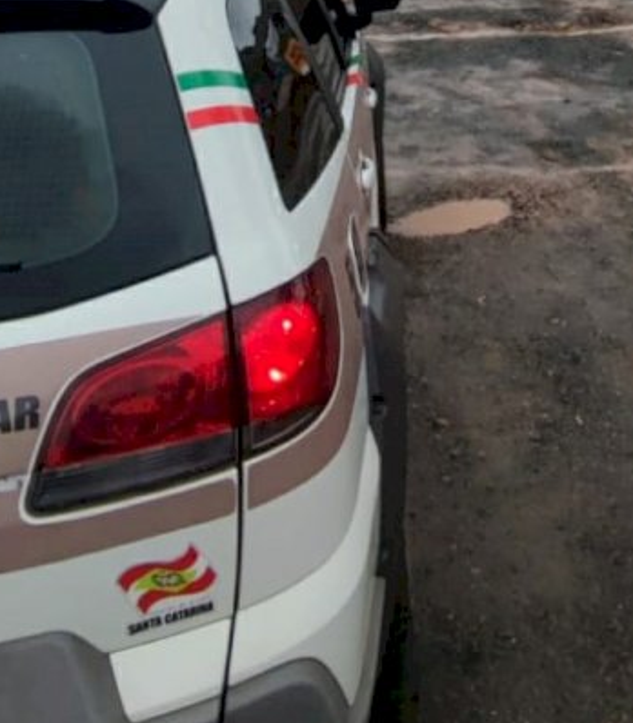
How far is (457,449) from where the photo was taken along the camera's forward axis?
4549 mm

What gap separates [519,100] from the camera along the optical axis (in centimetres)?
953

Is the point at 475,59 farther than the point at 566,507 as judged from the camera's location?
Yes

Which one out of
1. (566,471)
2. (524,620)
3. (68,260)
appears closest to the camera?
(68,260)

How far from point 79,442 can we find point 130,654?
12.4 inches

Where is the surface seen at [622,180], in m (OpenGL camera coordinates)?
(1.68, 0.99, -7.38)

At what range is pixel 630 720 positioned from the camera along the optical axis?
3195mm

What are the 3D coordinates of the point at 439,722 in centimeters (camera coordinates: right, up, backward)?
(29, -84, -327)

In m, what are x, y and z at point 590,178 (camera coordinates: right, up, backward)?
(1.52, 1.01, -7.46)

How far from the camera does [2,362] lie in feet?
6.41

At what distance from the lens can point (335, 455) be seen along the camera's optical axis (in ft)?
7.43

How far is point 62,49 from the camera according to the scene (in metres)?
2.23

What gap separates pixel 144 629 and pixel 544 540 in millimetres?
2160

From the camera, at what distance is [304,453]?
2.17 metres

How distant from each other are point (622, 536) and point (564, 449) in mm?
590

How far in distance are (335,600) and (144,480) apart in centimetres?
40

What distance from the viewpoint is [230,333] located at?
205 cm

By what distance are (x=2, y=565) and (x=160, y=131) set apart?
70 centimetres

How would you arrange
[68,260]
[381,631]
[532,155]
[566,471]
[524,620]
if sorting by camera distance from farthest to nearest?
1. [532,155]
2. [566,471]
3. [524,620]
4. [381,631]
5. [68,260]

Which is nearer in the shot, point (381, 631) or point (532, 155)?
point (381, 631)

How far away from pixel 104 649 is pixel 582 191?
5665 mm

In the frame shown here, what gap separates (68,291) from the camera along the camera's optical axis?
6.63 ft

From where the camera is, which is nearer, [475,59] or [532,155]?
[532,155]
